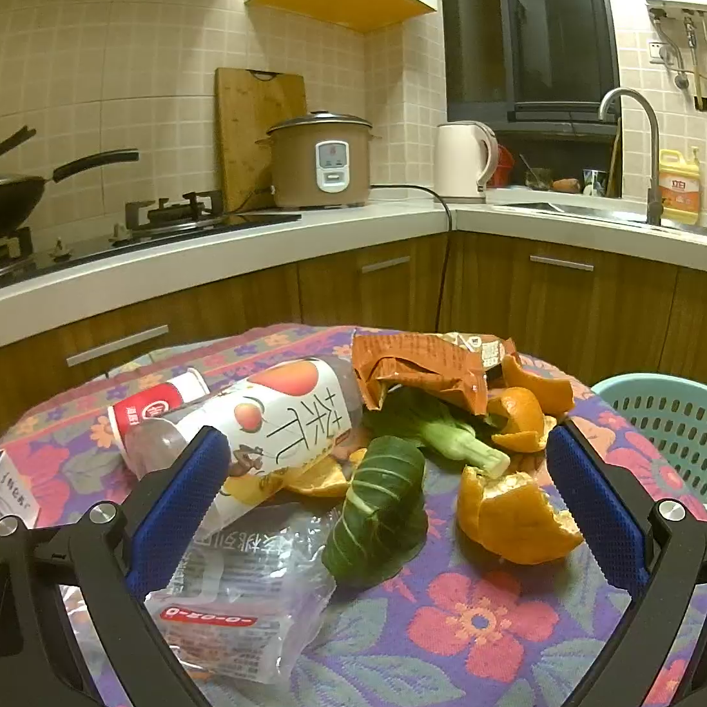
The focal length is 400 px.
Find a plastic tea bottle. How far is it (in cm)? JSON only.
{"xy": [274, 420], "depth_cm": 19.7}
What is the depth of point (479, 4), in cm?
127.5
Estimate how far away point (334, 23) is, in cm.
113.4
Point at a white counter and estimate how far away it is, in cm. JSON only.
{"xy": [579, 227], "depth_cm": 71.3}
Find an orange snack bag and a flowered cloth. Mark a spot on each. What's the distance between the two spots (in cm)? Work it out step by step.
Orange snack bag: pixel (419, 370), depth ≈ 27.1 cm
Flowered cloth: pixel (471, 627), depth ≈ 13.6 cm
Difference across the image ≈ 10.5 cm
Depth difference = 27.1 − 13.6 = 13.5 cm
Distance = √(difference across the image² + depth difference²) = √(10.5² + 13.5²) = 17.1 cm
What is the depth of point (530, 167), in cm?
133.4
